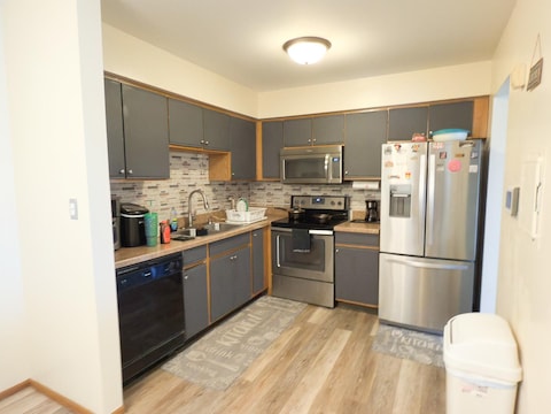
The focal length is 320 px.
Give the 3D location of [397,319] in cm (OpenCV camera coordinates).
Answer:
(114, 105, 301)

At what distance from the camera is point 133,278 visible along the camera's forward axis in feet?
6.76

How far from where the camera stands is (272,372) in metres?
2.34

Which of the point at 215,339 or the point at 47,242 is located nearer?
the point at 47,242

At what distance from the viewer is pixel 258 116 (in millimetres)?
4044

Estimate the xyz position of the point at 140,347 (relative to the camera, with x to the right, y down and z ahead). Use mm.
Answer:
(-923, 960, 2172)

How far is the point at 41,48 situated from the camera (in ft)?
5.81

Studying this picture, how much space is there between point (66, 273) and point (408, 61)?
3.22 m

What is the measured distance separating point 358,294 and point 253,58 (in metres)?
2.51

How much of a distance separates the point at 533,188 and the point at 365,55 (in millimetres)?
1961

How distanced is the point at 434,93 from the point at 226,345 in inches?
121

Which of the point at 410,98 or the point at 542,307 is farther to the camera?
the point at 410,98

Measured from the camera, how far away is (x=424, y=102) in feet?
10.6

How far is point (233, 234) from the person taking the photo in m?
3.06

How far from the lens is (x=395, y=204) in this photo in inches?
115

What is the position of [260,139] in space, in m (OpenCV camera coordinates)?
(-0.20, -0.85, 4.04)

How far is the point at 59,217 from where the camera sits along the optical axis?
184cm

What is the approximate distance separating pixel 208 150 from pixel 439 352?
8.96 ft

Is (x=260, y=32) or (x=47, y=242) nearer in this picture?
(x=47, y=242)

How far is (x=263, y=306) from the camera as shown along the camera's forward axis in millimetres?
3453

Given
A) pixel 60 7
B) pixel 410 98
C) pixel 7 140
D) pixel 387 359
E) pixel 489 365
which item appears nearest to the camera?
pixel 489 365

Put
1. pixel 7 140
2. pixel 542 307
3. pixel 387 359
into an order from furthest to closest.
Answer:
pixel 387 359, pixel 7 140, pixel 542 307

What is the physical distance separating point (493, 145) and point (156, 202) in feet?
9.91
